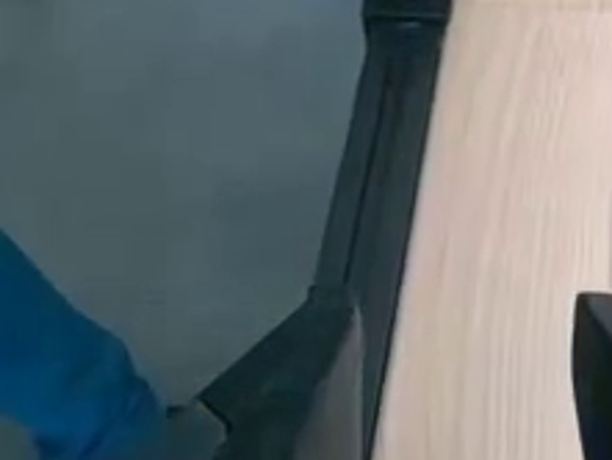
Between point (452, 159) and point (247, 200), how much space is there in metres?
1.147

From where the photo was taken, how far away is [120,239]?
54.17 inches

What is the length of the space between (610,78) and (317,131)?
1181 millimetres

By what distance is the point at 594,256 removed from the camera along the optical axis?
197 mm

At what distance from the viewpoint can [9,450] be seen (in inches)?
48.30

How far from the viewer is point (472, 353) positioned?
19.3cm

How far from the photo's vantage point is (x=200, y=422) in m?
0.073

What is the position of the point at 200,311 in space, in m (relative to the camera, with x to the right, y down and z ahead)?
(-0.143, 0.111, 1.284)

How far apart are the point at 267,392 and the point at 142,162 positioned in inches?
54.68

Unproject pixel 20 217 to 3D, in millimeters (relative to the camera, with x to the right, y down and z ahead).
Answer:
(-436, -22, 1438)

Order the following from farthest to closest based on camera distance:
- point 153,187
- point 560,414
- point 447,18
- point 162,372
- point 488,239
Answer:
1. point 153,187
2. point 162,372
3. point 447,18
4. point 488,239
5. point 560,414

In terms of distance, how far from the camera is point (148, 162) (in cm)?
143.6

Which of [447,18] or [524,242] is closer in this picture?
[524,242]

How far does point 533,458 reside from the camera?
180 millimetres

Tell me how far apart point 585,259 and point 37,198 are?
134.2 centimetres

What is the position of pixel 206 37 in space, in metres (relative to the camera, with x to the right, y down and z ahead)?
(-0.167, -0.329, 1.541)

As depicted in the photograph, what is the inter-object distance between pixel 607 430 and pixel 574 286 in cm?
10.6

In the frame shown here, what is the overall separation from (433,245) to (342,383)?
12.7cm

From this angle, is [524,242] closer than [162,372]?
Yes

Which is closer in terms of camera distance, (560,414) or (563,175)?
(560,414)

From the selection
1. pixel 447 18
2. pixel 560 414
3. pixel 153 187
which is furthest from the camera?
pixel 153 187

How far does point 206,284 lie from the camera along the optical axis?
4.279ft

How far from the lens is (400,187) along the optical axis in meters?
0.218
